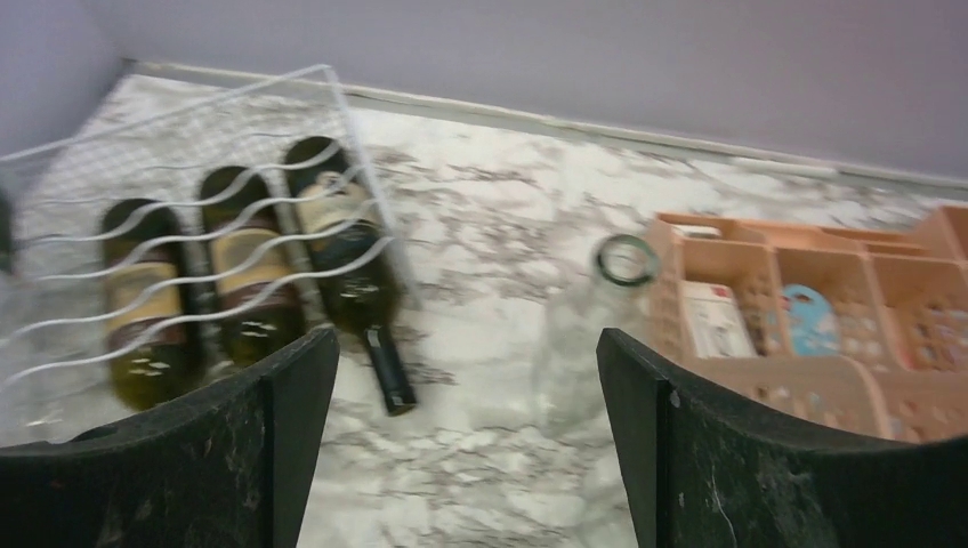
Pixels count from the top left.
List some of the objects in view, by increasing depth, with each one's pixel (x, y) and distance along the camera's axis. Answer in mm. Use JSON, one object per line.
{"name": "clear plastic bottle", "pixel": [571, 307], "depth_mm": 274}
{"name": "dark glass wine bottle", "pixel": [169, 365], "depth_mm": 406}
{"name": "dark glass wine bottle", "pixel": [276, 321], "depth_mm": 421}
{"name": "dark glass wine bottle", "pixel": [363, 301], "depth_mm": 432}
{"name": "white box", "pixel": [714, 317], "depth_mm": 437}
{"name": "orange plastic organizer", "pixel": [898, 300], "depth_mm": 474}
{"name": "white wire rack", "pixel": [81, 191], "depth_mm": 579}

